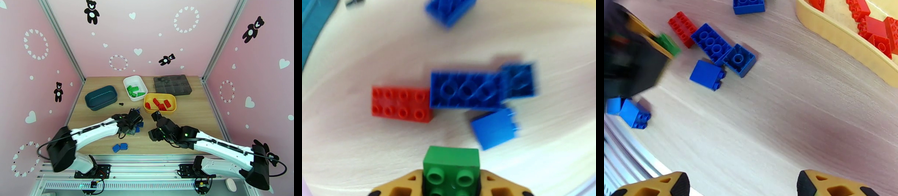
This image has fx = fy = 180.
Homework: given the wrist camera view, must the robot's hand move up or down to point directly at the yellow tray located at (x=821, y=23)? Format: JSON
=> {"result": "up"}
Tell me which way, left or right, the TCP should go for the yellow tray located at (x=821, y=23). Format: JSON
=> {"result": "right"}
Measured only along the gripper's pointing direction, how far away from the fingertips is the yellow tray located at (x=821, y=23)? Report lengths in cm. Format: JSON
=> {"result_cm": 15.8}
